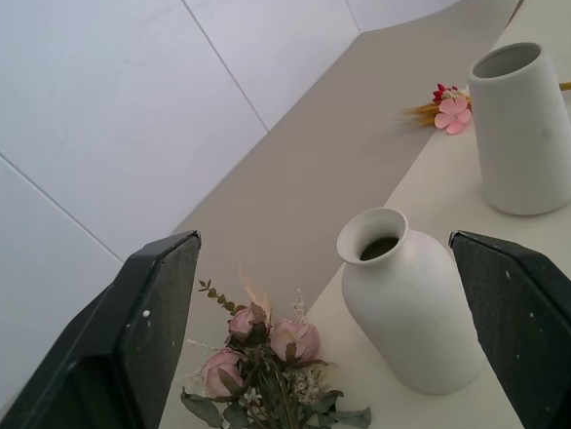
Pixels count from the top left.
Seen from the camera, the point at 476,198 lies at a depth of 16 inches.
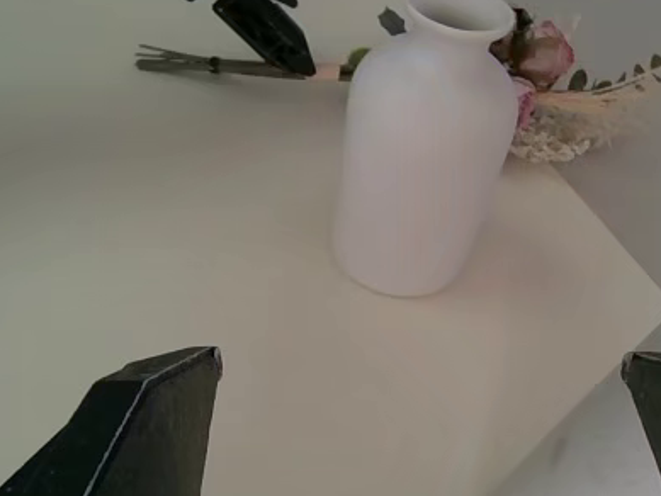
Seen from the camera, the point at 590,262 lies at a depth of 15 inches.
